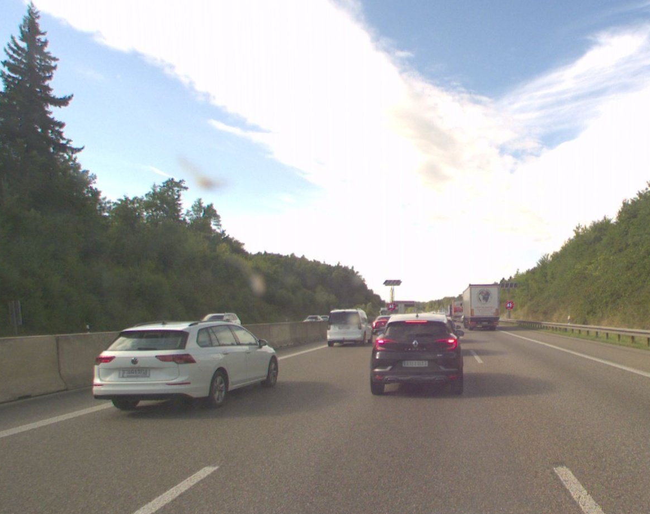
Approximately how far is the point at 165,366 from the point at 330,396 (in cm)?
300

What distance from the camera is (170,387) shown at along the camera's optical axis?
28.3 ft

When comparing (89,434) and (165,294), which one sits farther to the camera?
(165,294)

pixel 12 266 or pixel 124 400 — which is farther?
pixel 12 266

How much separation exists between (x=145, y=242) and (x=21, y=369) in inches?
2713

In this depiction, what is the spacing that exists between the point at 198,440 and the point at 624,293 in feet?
127

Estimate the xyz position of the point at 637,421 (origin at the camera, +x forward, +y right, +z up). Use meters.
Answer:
(6.56, 4.29, -2.22)

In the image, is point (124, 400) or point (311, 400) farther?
point (311, 400)

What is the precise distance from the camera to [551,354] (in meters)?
18.1

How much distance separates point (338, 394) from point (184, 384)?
9.83 feet

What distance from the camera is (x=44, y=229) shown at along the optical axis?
6063 centimetres

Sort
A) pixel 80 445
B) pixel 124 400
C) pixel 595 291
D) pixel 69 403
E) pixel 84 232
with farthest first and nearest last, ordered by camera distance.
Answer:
pixel 84 232 → pixel 595 291 → pixel 69 403 → pixel 124 400 → pixel 80 445

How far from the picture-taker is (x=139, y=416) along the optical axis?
880 cm

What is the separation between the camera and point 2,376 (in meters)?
11.5

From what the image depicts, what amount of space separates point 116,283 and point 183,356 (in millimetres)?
50299

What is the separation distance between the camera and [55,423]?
29.0 feet

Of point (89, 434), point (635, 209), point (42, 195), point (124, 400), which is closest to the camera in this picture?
point (89, 434)

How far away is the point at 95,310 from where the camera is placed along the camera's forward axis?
49.9 meters

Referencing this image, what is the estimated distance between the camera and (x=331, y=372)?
14.7m

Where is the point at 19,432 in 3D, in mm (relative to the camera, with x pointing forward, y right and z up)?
(8326, -4028, -2428)

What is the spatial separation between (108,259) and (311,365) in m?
56.5

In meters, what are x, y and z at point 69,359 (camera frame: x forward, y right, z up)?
(13.27, -5.37, -2.30)

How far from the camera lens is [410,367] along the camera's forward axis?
31.6ft
